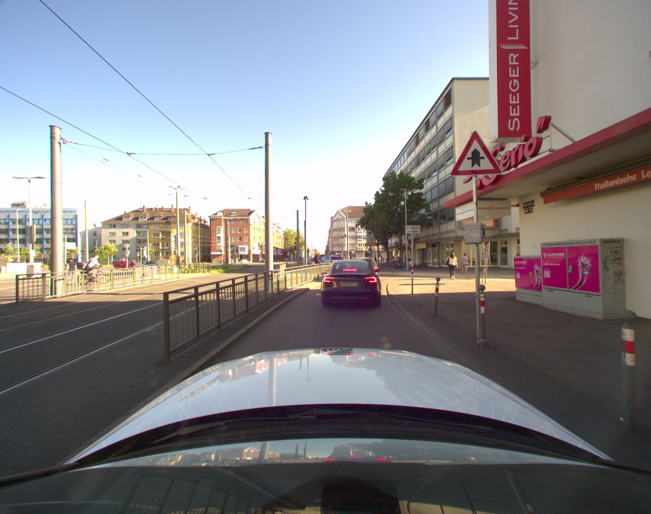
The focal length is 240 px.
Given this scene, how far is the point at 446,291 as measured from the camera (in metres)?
10.0

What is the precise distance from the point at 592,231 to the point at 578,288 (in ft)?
4.66

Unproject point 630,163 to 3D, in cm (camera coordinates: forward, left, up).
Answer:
(490, -604, 184)

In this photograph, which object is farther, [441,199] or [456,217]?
[441,199]

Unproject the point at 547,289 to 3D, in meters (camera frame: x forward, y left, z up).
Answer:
(6.43, -5.74, -0.88)

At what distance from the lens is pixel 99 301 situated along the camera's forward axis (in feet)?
27.7

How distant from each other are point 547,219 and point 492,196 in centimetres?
162

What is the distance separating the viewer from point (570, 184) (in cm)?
587

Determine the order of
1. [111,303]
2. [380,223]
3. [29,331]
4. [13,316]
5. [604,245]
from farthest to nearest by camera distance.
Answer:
[380,223], [111,303], [13,316], [604,245], [29,331]

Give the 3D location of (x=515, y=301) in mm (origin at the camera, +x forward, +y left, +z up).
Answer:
(7318, -5577, -1362)

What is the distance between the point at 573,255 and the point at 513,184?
2228 mm

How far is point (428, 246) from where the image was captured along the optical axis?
3248cm

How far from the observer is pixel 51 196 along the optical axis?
922cm

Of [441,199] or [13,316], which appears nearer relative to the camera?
[13,316]

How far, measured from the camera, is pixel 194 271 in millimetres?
22390

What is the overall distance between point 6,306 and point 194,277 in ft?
36.0

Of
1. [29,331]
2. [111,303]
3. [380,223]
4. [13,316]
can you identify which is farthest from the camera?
[380,223]

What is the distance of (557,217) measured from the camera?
6663 mm

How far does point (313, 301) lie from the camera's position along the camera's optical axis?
330 inches

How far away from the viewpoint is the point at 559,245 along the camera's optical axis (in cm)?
607

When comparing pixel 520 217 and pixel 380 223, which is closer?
pixel 520 217

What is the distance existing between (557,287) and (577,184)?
2487 millimetres

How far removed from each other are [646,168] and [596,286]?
2.39 m
